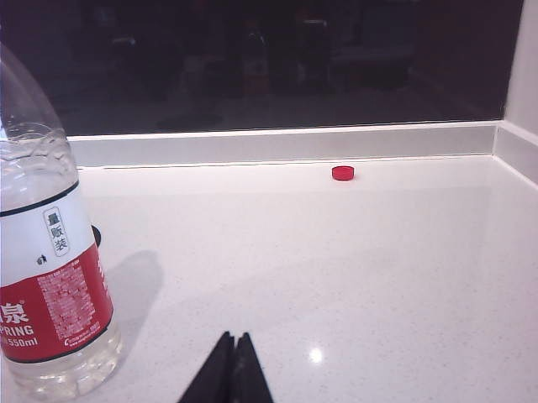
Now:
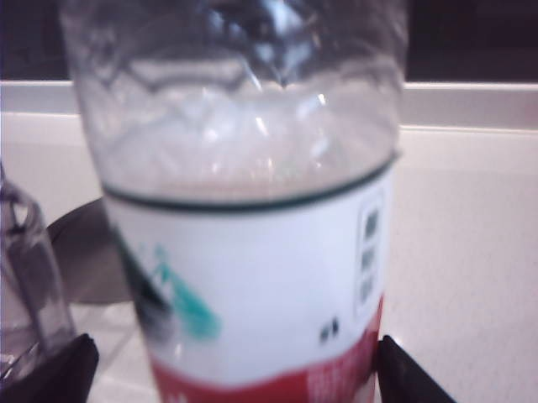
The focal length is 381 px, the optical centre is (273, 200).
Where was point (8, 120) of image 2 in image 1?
out of view
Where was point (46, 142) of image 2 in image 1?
out of view
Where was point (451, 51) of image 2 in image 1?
[268, 102]
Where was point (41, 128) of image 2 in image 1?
out of view
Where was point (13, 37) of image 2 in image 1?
out of view
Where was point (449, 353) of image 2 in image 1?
[201, 299]
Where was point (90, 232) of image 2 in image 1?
out of view
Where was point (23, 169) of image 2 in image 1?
out of view
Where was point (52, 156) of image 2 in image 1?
out of view
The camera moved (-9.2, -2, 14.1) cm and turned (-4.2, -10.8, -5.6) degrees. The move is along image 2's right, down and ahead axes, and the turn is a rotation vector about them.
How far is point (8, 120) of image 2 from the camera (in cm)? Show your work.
Same point in image 1: out of view, so can't triangulate
Depth ≈ 66.5 cm
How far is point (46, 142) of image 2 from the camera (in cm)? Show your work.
Same point in image 1: out of view, so can't triangulate
Depth ≈ 54.1 cm
